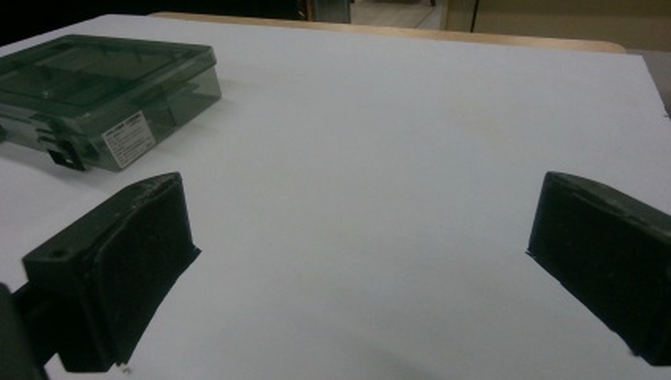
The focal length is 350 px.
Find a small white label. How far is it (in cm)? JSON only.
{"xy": [128, 138], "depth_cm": 25.0}
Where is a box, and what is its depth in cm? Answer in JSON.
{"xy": [102, 94], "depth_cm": 24.5}
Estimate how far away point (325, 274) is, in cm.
17.0
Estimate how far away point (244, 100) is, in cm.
32.7
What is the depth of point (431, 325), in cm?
14.6
